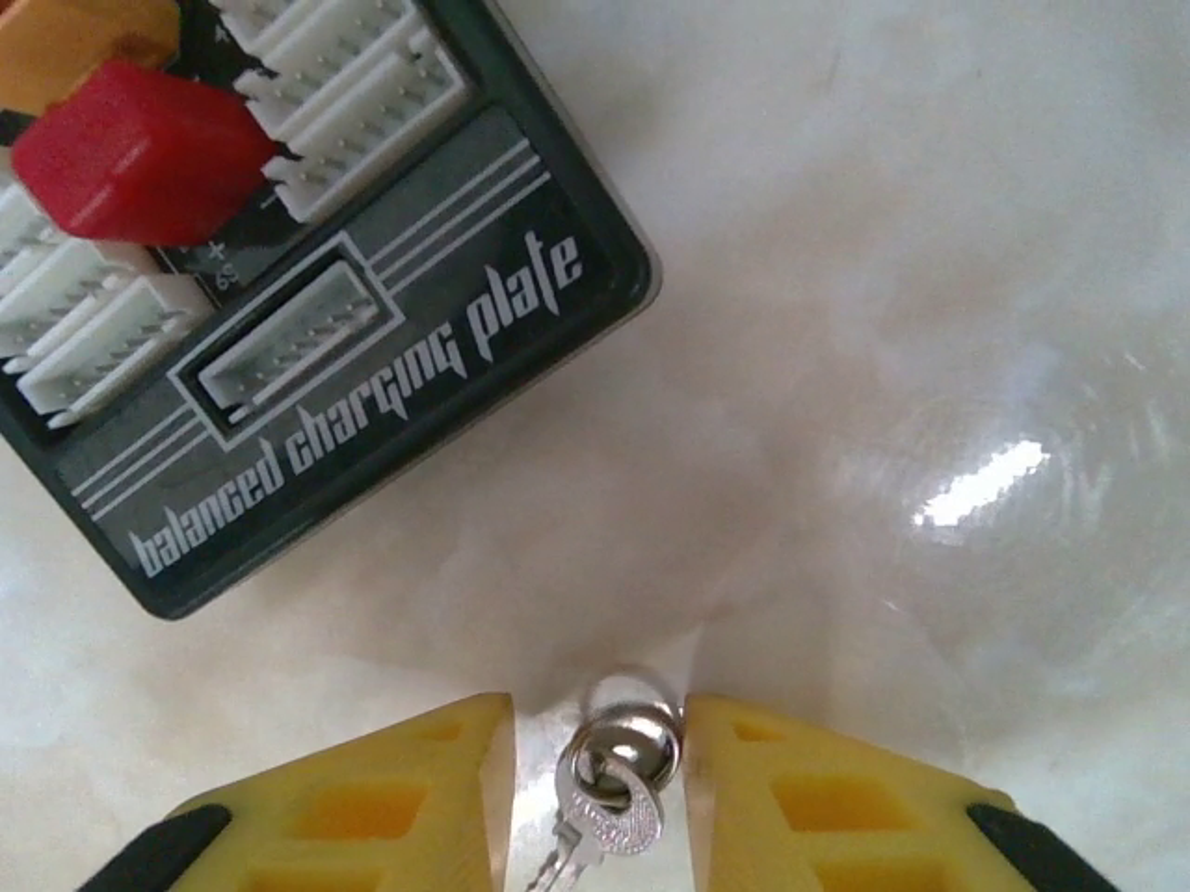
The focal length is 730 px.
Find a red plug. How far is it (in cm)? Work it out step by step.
Position in the image: (131, 149)
Edge pixels: (61, 229), (228, 92)
Size in the image = √((228 − 61)² + (229 − 92)²) = 216 px
Actual size ≈ 1.8 cm
Depth = focal length × actual size / size in the image = 730 × 1.8 / 216 = 6.1 cm
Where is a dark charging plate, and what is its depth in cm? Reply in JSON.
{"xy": [354, 354], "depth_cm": 6.9}
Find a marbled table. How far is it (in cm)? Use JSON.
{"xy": [967, 279], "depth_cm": 7.7}
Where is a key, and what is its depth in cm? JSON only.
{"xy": [610, 781], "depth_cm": 9.6}
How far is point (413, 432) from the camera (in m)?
0.070
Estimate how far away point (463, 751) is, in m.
0.074
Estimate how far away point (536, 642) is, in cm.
9.4
